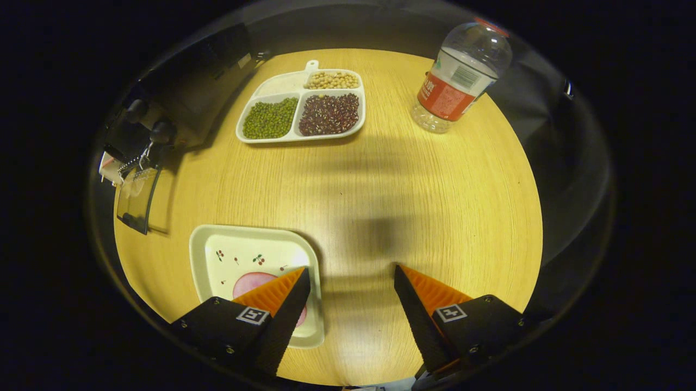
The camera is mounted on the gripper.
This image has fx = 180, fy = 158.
Q: Which is closer to the camera if you compare the white divided tray seen at <301, 103> and the square cream plate seen at <238, 260>?
A: the square cream plate
Q: distance between the surface at <374, 229> and the square cream plate seen at <238, 260>, in m?
A: 0.144 m
Q: Distance from the round wooden table seen at <381, 179> to the white divided tray seen at <301, 103>, in m?
A: 0.143 m
Q: depth of the round wooden table seen at <381, 179>
(Unit: m)
A: 0.167 m
Q: What's the range from the camera to the surface at <379, 168>, in m?
A: 0.170 m
Q: what is distance between the surface at <234, 116> and the surface at <358, 205>
(Unit: m)
A: 0.235 m
Q: what depth is the surface at <216, 247> at
(Unit: m)
A: 0.145 m
Q: Could you tell me how far apart the surface at <290, 106> and the surface at <248, 121> really are, in m?
A: 0.058 m
